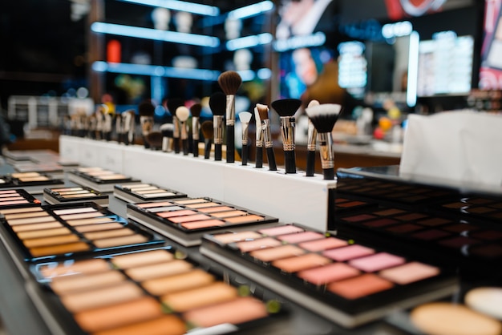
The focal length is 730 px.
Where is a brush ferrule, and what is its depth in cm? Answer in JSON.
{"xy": [325, 150], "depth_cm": 84.7}
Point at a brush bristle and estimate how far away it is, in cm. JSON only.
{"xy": [324, 116], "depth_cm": 82.5}
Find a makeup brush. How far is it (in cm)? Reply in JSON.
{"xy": [230, 91], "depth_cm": 99.5}
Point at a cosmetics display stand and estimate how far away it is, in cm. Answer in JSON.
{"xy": [213, 179], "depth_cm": 102.1}
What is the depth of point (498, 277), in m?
0.70
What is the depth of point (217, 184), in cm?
101.4
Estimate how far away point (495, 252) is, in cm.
70.0
